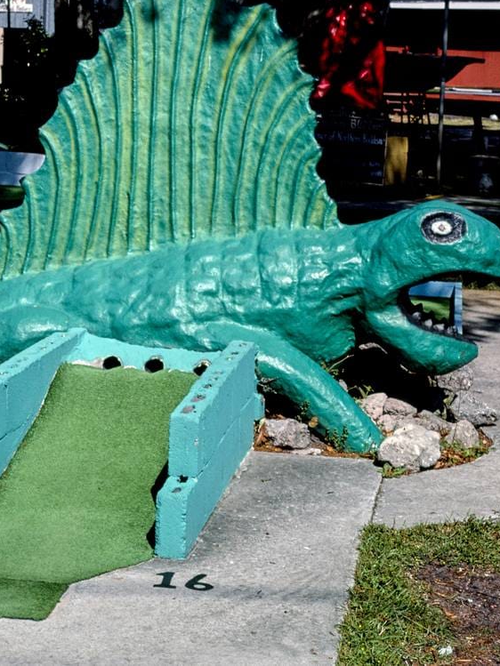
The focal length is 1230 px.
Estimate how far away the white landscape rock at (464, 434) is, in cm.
644.5
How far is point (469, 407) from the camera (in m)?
6.797
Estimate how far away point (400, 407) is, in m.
6.777
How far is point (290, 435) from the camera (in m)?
6.250
